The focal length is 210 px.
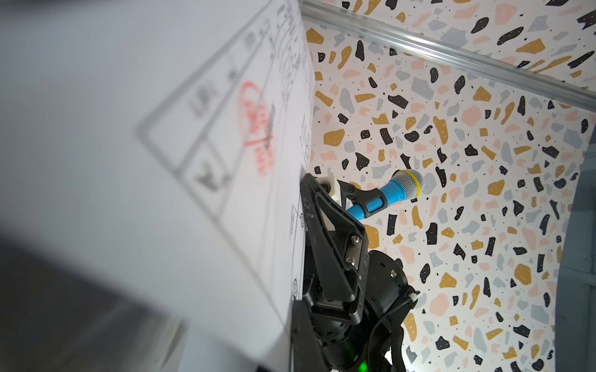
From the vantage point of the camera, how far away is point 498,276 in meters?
0.594

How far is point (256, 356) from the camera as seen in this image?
0.196ft

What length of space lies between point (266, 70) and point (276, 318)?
0.080 meters

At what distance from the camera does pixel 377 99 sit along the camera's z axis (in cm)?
56.0

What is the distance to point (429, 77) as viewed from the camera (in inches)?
23.25

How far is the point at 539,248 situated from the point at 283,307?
2.987 ft

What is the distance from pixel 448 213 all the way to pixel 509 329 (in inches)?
13.82

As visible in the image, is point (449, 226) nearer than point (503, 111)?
Yes

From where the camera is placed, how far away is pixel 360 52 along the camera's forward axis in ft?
1.835

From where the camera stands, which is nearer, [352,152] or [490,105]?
[352,152]

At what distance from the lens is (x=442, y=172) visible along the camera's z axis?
58.3 cm

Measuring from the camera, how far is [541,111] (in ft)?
2.105

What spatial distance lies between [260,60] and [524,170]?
88.0cm

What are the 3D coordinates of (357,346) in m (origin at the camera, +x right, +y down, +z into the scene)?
(0.059, 0.149, 0.201)

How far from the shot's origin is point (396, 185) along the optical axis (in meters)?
0.354

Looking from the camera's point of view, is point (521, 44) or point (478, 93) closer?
point (521, 44)

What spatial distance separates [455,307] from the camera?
55.8 cm

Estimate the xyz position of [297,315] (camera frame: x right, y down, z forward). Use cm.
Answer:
(0.0, 4.9, 8.2)

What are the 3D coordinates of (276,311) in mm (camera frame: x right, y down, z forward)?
(-8, 43, 74)

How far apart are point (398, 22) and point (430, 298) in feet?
2.164

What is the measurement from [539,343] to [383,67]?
2.791 feet
